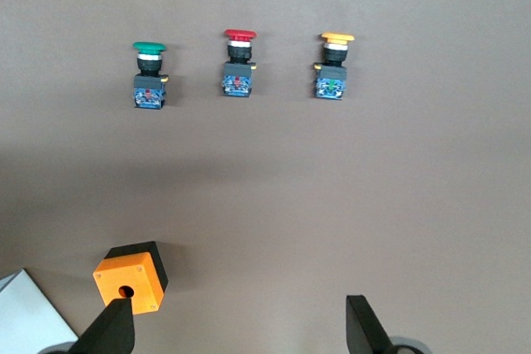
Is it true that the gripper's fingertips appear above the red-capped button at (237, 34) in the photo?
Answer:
No.
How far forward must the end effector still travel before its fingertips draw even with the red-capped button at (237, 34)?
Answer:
Around 28 centimeters to go.
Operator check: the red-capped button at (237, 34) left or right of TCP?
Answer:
Left.
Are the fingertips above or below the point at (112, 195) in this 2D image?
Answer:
In the 2D image, the fingertips are below the point at (112, 195).
